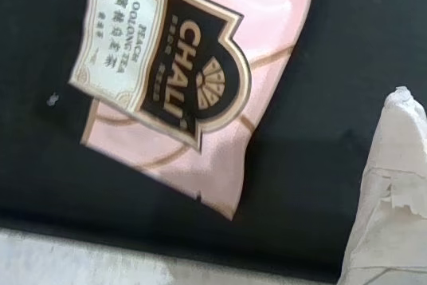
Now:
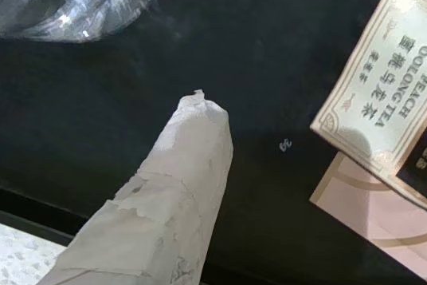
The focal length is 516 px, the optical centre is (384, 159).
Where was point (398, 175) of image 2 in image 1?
[142, 109]
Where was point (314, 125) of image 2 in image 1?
[71, 80]
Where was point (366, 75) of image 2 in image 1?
[101, 32]
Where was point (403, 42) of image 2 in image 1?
[119, 1]
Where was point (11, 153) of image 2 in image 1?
out of view
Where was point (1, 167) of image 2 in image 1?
out of view
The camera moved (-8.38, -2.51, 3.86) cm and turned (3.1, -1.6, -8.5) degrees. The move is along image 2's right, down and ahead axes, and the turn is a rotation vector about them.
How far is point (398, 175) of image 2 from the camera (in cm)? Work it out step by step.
In image 1: (142, 109)
Lens distortion: small
Without the rotation = (142, 109) rotated by (-3.1, 1.6, 8.5) degrees = (168, 104)
Parallax in x = 168 − 398 = -230 px
Pixels from centre = 168 − 384 = -216 px
Depth = (focal length × move right − pixels from centre × move ahead) / parallax = (516 × (-8.38) − (-216) × 3.86) / (-230) = (-4324.08 − (-833.76)) / (-230) = -3490.32 / (-230) = 15.2 cm
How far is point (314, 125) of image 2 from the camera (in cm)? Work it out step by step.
In image 1: (71, 80)
Lens distortion: small
Without the rotation = (71, 80) rotated by (-3.1, 1.6, 8.5) degrees = (106, 66)
Parallax in x = 106 − 314 = -208 px
Pixels from centre = 106 − 384 = -278 px
Depth = (focal length × move right − pixels from centre × move ahead) / parallax = (516 × (-8.38) − (-278) × 3.86) / (-208) = (-4324.08 − (-1073.08)) / (-208) = -3251 / (-208) = 15.6 cm
